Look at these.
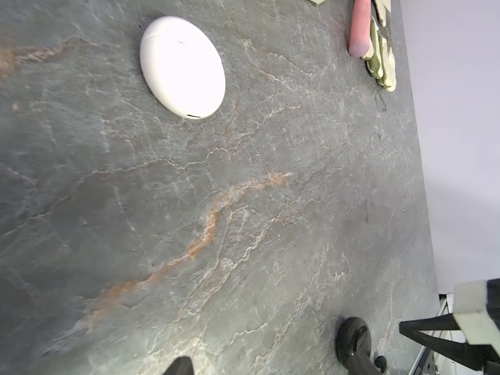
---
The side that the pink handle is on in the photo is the right.
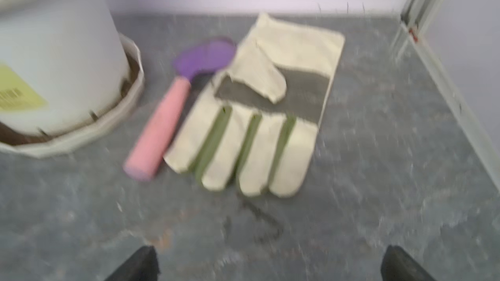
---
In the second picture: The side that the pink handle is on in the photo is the left.
